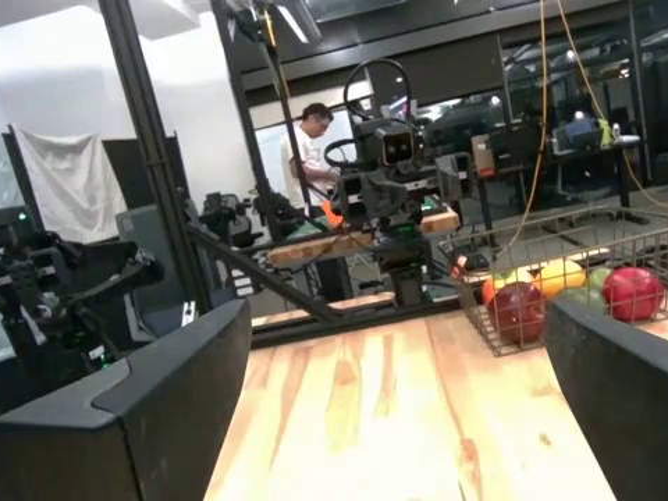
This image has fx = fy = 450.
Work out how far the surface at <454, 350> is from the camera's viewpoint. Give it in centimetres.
approximately 60.4 cm
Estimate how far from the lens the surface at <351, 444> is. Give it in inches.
approximately 17.9 in
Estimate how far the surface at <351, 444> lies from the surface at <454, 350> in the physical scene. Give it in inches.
approximately 8.5 in
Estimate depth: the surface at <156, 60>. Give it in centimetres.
approximately 380.5 cm
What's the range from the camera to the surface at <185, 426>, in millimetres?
approximately 77 mm
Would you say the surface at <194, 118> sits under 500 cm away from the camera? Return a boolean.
true
